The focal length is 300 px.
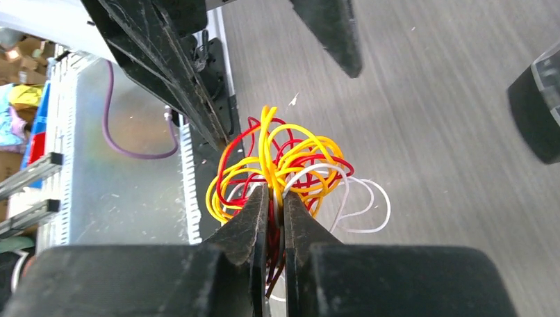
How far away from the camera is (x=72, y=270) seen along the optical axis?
3.3 centimetres

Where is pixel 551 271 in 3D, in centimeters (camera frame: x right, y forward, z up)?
(25.8, 27.9, -10.7)

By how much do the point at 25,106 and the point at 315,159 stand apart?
2909 mm

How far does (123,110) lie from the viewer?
0.656 metres

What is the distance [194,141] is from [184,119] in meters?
0.062

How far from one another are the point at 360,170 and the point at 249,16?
0.355 metres

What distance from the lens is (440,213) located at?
1.093 feet

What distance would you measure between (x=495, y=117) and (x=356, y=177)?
167 mm

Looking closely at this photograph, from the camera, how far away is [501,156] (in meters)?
0.319

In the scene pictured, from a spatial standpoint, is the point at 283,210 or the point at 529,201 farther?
the point at 529,201

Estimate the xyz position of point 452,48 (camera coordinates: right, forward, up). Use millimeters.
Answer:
(214, 367, 136)

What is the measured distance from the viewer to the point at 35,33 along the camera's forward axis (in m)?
0.362

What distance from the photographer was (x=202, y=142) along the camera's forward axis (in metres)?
0.518

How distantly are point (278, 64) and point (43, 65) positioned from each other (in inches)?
129.43

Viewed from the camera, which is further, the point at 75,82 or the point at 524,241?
the point at 75,82

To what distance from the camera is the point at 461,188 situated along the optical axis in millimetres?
329

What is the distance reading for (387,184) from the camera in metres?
0.368

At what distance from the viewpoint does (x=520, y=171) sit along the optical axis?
1.010 feet

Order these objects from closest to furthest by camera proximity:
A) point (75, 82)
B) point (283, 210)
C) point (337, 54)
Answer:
1. point (283, 210)
2. point (337, 54)
3. point (75, 82)

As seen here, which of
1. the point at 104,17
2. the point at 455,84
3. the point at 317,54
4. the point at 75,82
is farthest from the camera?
the point at 75,82

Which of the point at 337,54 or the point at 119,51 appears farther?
the point at 337,54

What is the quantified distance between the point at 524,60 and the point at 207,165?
0.448m

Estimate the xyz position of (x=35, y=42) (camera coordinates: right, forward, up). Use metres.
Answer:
(-2.260, 2.786, 1.070)
